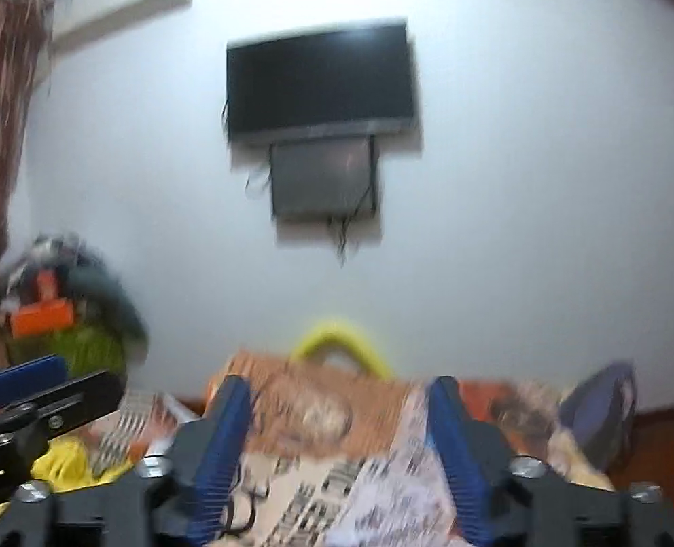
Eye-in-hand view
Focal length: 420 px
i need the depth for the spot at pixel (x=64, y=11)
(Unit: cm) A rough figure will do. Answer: Depth: 151cm.
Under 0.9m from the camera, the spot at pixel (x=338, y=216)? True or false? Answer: false
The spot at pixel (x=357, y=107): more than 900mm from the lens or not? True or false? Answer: true
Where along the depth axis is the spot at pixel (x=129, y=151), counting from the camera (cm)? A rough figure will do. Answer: It's roughly 168cm from the lens.
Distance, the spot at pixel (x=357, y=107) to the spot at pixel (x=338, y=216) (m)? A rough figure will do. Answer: Estimated: 0.41m.
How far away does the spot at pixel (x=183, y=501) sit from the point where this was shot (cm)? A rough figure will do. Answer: That's 7cm.
